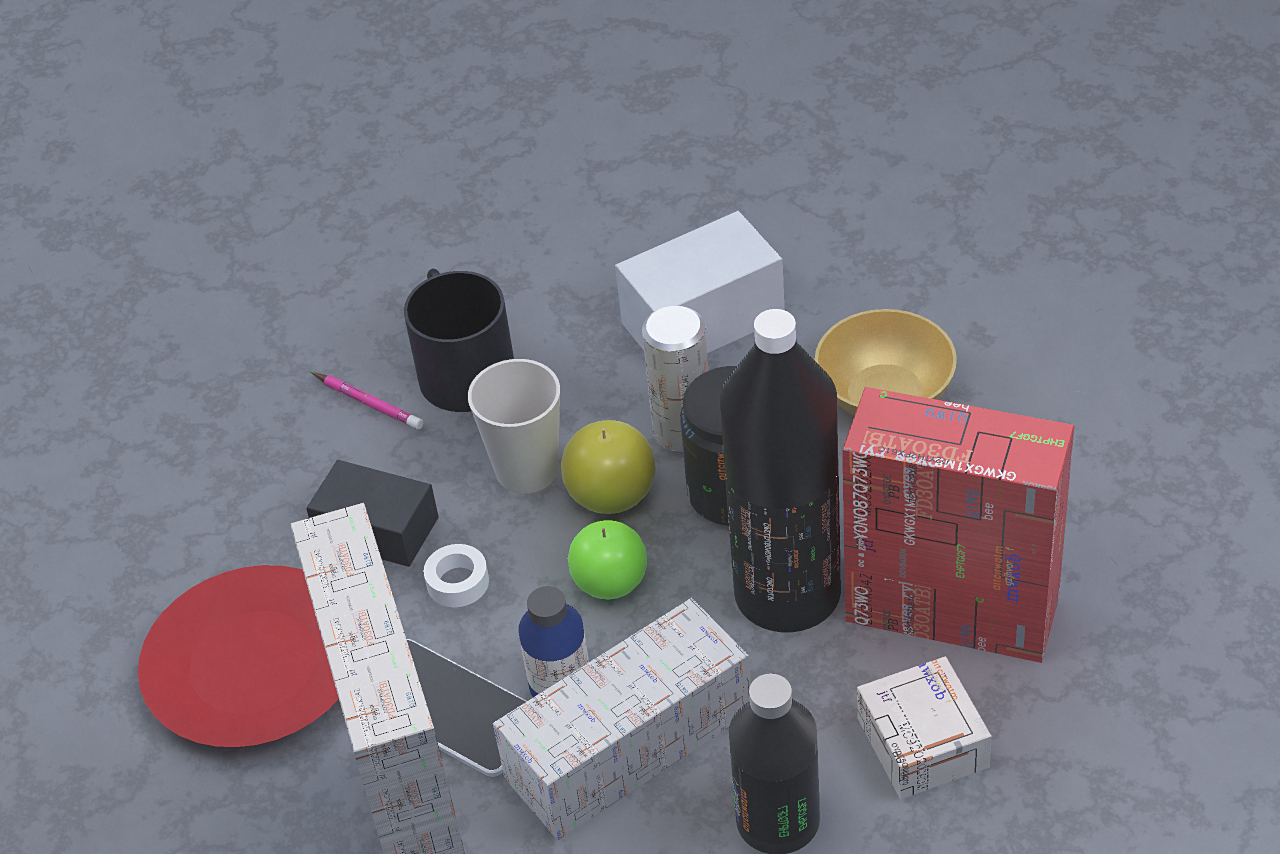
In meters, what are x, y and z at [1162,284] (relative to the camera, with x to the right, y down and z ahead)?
(0.476, -0.130, 2.114)

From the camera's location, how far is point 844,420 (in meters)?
2.032

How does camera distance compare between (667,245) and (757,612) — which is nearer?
(757,612)

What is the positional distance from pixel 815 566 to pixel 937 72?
0.713 metres

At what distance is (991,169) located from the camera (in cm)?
223.7

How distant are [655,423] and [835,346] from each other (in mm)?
179

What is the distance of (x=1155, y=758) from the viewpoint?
5.817 ft

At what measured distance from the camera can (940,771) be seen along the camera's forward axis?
1757 mm

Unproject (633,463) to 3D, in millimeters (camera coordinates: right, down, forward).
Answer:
(-5, 30, 1934)

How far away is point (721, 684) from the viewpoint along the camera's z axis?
1.776 metres

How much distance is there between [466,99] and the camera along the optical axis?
2369 mm

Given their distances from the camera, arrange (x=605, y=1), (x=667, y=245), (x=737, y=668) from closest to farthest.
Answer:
(x=737, y=668) → (x=667, y=245) → (x=605, y=1)

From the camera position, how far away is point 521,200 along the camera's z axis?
7.410 ft

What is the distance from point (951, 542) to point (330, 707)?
508mm

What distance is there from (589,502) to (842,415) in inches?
9.81

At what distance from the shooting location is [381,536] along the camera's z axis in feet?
6.361

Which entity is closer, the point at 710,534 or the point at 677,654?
the point at 677,654
